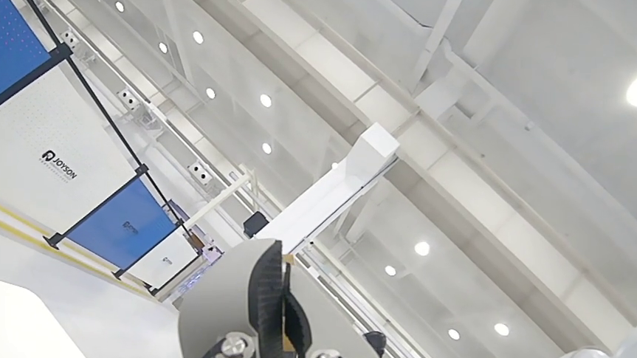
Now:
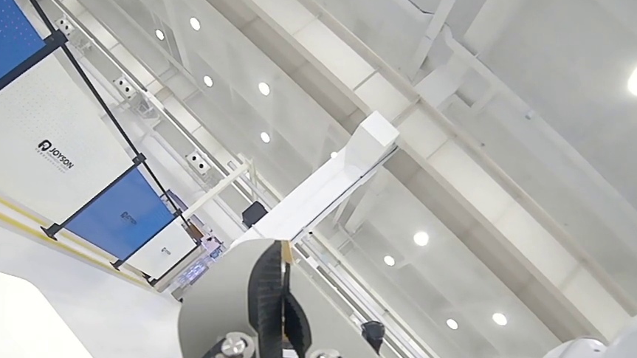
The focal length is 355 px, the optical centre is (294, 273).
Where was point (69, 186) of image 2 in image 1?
[72, 196]
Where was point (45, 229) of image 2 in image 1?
[47, 239]
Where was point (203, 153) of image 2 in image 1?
[205, 163]
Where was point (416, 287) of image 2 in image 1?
[417, 297]
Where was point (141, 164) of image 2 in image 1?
[143, 175]
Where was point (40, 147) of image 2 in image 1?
[44, 157]
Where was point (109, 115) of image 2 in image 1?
[113, 126]
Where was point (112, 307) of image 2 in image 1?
[113, 316]
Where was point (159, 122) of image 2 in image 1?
[161, 133]
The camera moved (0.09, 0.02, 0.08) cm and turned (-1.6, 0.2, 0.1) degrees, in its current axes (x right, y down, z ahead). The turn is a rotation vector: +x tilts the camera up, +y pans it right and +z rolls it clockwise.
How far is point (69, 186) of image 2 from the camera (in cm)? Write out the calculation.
Match in image 1: (72, 196)
Lens distortion: small
Corrected for the turn = (72, 196) rotated by (1.6, -0.2, -0.1) degrees = (69, 186)
Shift in x = 69 - 69 = 0 px, too small to triangulate
Depth ≈ 304.0 cm
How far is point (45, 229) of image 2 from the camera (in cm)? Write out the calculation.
Match in image 1: (47, 239)
Lens distortion: too large to triangulate
Depth ≈ 314.6 cm
